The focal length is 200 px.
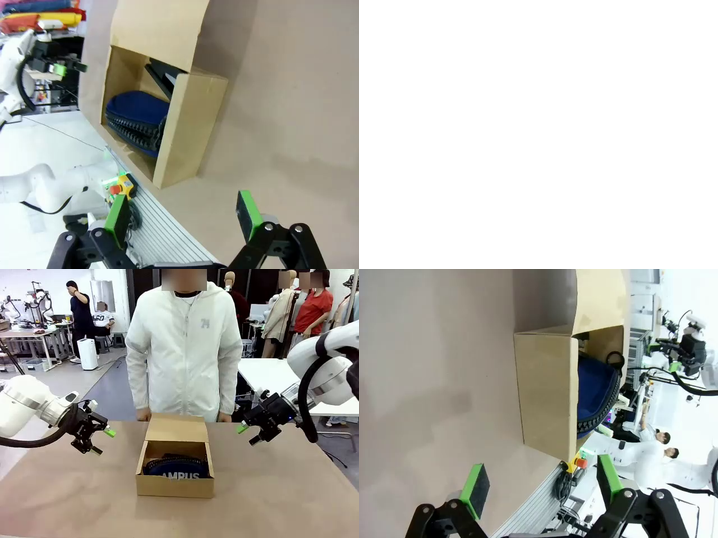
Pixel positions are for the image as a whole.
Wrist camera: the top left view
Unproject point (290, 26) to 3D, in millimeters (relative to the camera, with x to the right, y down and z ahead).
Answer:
(140, -141, 203)

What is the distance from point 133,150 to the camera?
1.258 feet

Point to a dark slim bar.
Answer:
(164, 80)

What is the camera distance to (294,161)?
23.0 centimetres

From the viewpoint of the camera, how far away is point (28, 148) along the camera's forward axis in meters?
1.459

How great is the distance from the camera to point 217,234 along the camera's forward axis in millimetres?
340

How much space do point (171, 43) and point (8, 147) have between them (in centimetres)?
184.8

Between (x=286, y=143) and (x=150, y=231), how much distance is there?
0.712m

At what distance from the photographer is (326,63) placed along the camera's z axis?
0.595 ft

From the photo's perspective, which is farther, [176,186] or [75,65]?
[75,65]

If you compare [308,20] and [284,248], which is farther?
[308,20]

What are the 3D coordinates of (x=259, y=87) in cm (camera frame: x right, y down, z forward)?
(10.7, -6.8, 25.3)

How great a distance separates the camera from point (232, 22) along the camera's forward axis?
0.263m

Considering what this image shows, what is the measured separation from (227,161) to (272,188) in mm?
83

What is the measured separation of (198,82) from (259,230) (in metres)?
0.193

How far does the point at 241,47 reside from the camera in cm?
26.1

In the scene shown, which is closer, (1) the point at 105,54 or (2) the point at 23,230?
(1) the point at 105,54

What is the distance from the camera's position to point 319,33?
17.8 cm
